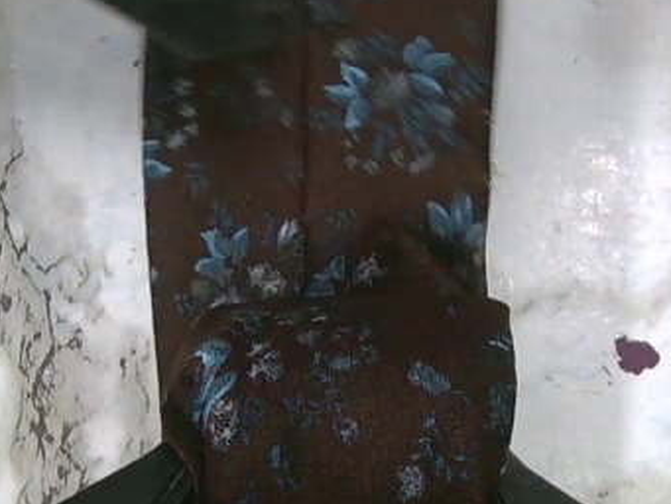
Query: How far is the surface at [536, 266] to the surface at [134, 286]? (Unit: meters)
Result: 0.083 m
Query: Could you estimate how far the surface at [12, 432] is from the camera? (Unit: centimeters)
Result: Its depth is about 15.7 cm.
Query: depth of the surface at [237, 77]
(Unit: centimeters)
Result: That's 16.0 cm.
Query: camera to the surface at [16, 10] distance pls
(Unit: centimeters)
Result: Estimated at 16.9 cm.
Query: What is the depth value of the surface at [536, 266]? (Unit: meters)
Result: Roughly 0.158 m from the viewpoint.
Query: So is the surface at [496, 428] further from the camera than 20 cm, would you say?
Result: nope
